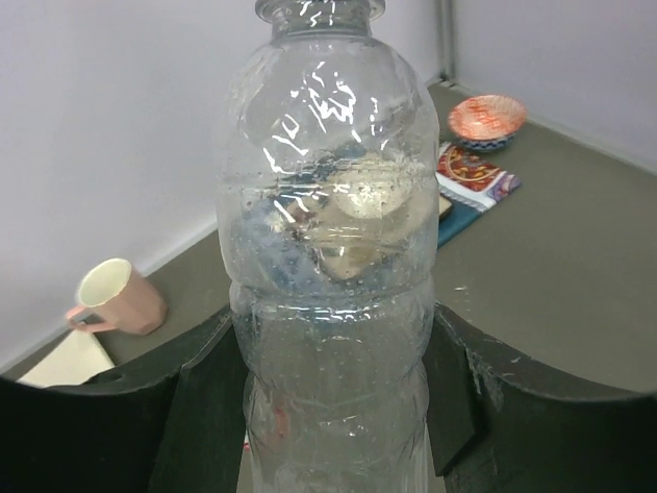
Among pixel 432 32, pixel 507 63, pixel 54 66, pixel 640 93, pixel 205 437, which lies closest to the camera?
pixel 205 437

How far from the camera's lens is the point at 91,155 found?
0.61m

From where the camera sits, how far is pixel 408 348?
0.11m

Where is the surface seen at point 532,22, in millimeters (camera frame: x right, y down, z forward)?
(337, -370, 661)

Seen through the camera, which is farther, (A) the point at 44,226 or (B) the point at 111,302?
(A) the point at 44,226

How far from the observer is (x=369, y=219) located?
0.319 ft

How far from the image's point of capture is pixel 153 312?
625 millimetres

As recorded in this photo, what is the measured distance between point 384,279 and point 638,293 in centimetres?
52.2

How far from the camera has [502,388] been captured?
6.7 cm

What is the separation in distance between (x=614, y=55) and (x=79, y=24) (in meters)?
0.74

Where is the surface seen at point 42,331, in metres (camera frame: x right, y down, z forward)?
(-0.507, 0.151, 0.719)

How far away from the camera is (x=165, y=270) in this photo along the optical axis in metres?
0.73

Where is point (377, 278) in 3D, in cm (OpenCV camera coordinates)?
(1.2, 0.8, 10.2)

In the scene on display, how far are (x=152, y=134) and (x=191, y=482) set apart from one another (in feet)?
2.15

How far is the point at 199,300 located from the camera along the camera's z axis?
2.164 feet

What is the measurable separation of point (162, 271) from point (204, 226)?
0.11 metres

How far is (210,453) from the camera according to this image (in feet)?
0.30

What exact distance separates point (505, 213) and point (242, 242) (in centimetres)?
57.8

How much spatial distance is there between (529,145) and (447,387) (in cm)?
68.1

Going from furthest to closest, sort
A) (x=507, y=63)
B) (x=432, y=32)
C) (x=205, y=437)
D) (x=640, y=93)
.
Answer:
(x=432, y=32) → (x=507, y=63) → (x=640, y=93) → (x=205, y=437)

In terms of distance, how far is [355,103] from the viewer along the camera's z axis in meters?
0.10

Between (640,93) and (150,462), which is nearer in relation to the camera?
(150,462)
